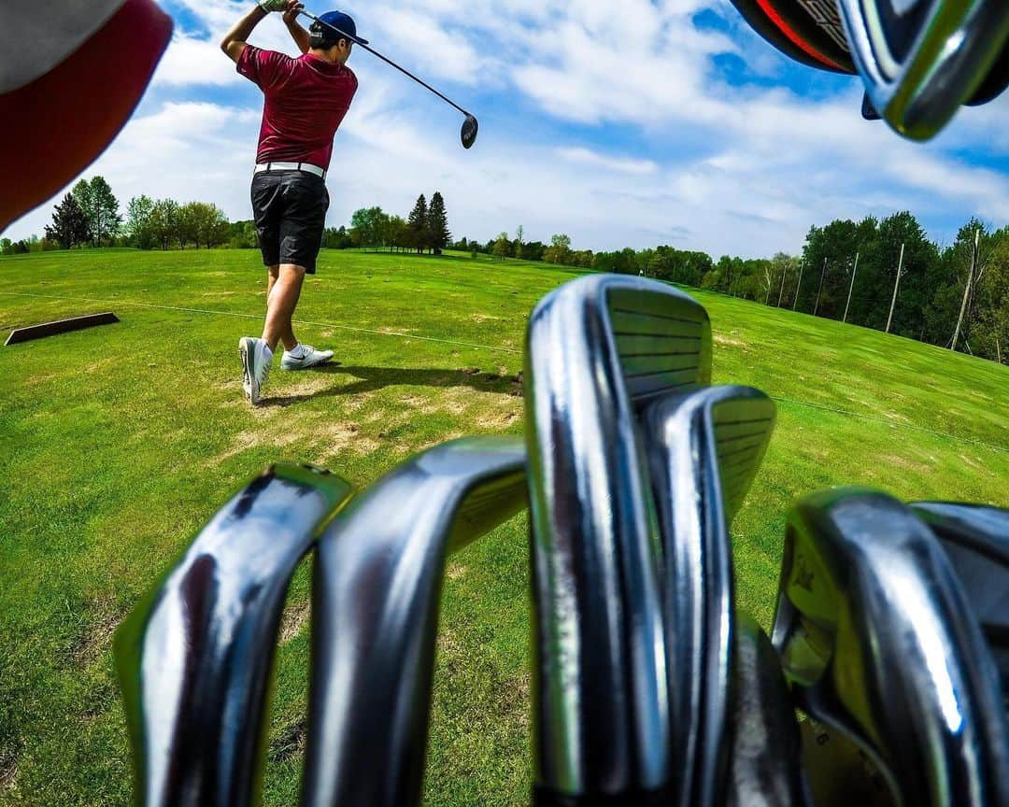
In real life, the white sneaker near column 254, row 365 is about 0.3 m long.
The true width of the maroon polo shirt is 0.5 m.
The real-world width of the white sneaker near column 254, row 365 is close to 0.1 m.
